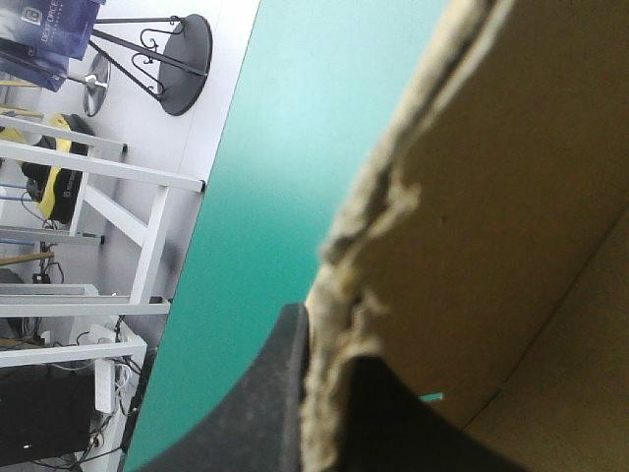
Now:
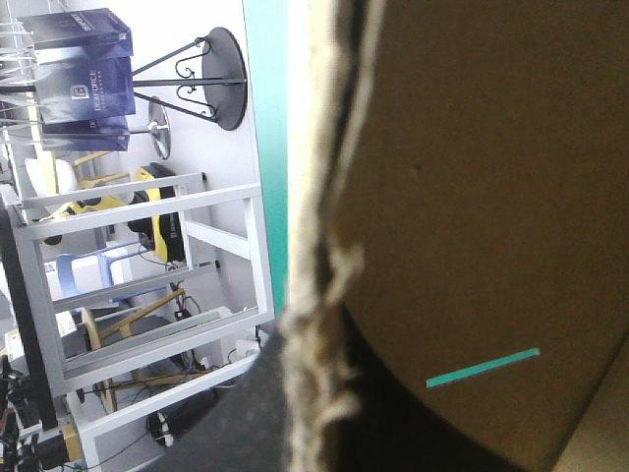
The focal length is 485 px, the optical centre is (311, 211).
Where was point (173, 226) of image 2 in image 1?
[70, 185]
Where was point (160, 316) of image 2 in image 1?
[15, 272]
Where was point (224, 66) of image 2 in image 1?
[190, 53]
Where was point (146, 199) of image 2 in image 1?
[53, 147]
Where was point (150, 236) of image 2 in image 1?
[41, 186]
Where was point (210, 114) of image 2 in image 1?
[157, 92]
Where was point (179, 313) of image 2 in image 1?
[38, 276]
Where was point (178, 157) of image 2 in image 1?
[104, 120]
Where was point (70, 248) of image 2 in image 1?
out of view
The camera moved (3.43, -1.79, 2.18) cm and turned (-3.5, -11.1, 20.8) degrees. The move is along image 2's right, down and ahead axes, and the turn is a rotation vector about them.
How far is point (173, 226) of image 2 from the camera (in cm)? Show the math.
In image 1: (70, 185)
Lens distortion: small
Corrected for the turn = (70, 185) rotated by (3.5, 11.1, -20.8) degrees = (177, 224)
Disparity in x = 177 - 173 = 4 px, too small to triangulate
Depth by eye ~ 317.3 cm
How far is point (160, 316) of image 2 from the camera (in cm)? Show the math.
In image 1: (15, 272)
Lens distortion: small
Corrected for the turn = (15, 272) rotated by (3.5, 11.1, -20.8) degrees = (163, 314)
Disparity in x = 163 - 160 = 3 px, too small to triangulate
Depth by eye ~ 381.2 cm
